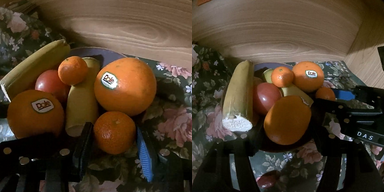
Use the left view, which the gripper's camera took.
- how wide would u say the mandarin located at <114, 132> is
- 3.5 centimeters
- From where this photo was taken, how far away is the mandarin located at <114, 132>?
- 10.3 centimeters
